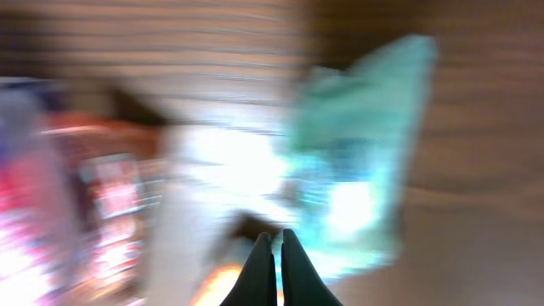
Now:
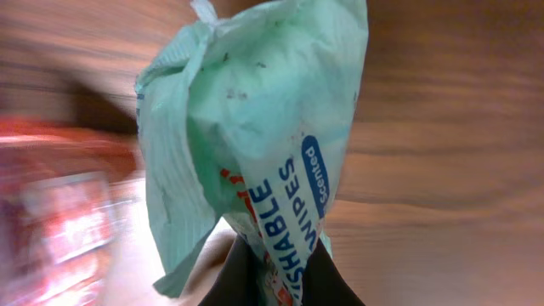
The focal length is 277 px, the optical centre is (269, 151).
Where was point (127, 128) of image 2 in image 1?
[154, 120]
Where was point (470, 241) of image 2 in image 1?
[487, 225]
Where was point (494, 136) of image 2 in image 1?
[498, 115]
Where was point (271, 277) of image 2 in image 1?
on the gripper
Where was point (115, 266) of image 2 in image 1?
[156, 233]
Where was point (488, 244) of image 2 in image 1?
[510, 229]
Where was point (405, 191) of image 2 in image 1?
[405, 172]
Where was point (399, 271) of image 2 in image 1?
[411, 252]
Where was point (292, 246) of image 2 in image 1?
moved
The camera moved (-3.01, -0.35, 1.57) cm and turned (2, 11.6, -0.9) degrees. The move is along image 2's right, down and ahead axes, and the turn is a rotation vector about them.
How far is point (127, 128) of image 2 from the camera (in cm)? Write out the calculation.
Same point in image 1: (154, 120)
Lens distortion: small
With the camera's turn undone = (154, 120) rotated by (-2, -11.6, 0.9) degrees = (82, 124)
Disparity in x = 82 - 127 = -45 px
Pixels from centre = 82 - 269 = -187 px
Depth = (focal length × move right - pixels from centre × move ahead) / disparity = (277 × (-3.01) - (-187) × 1.57) / (-45) = (-833.77 - (-293.59)) / (-45) = -540.18 / (-45) = 12.0 cm
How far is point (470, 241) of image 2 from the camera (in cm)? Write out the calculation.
Same point in image 1: (487, 225)
Lens distortion: small
With the camera's turn undone = (487, 225) rotated by (-2, -11.6, 0.9) degrees = (408, 228)
Disparity in x = 408 - 470 = -62 px
Pixels from centre = 408 - 269 = 139 px
Depth = (focal length × move right - pixels from centre × move ahead) / disparity = (277 × (-3.01) - 139 × 1.57) / (-62) = (-833.77 - 218.23) / (-62) = -1052 / (-62) = 17.0 cm
